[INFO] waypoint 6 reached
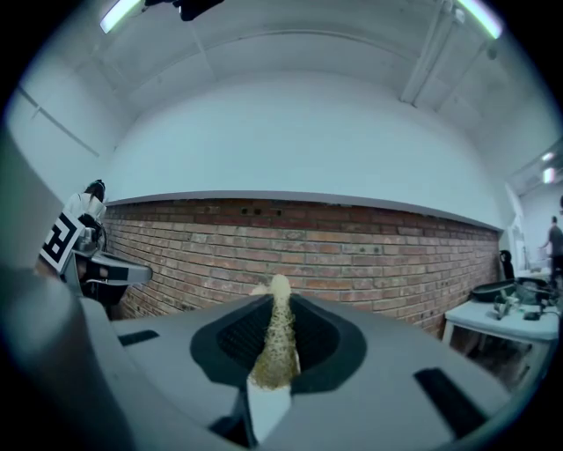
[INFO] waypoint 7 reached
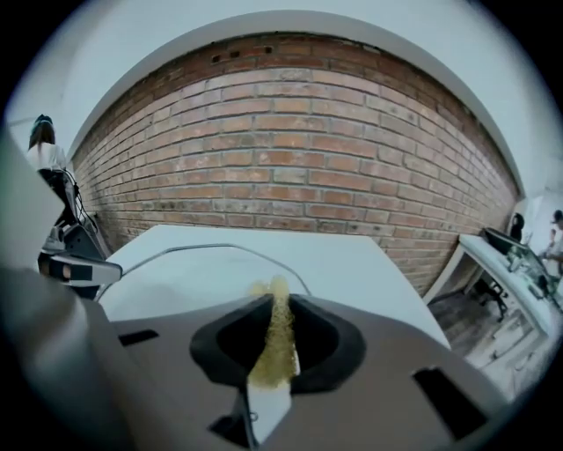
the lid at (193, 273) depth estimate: 25.0 cm
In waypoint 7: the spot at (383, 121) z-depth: 31.8 cm
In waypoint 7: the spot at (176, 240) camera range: 34.8 cm
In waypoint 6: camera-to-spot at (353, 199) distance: 58.4 cm
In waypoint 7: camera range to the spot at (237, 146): 39.9 cm
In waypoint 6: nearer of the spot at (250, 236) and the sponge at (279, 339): the sponge at (279, 339)
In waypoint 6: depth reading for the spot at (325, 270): 61.3 cm
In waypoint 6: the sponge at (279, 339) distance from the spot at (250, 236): 61.8 cm
